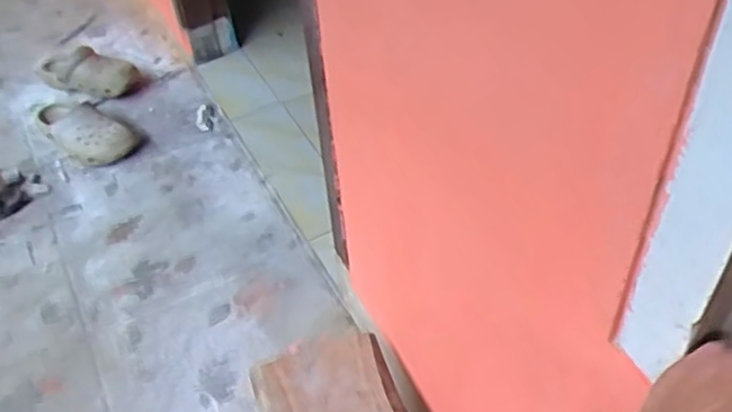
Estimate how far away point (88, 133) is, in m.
1.488
